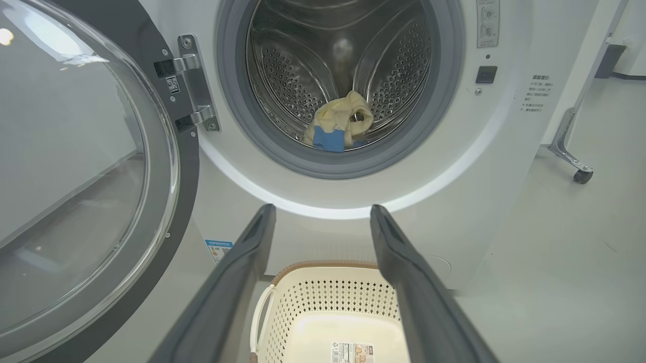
### Guess how far the point at <163, 128> is from the lens.
approximately 9.3in

### What's the range from the camera to the washing machine door at <167, 201>?
approximately 9.9in

### From the camera, how far is the point at <190, 24>?
approximately 12.4in

### How far apart, point to point, are the point at <516, 317> and the washing machine door at <167, 201>?
approximately 26.5in

### ok so the point at <200, 107> and the point at <512, 74>, which one is further away from the camera in this shot
the point at <200, 107>

### Checking: how far is the point at <194, 185> from my camera right now?
approximately 14.5in

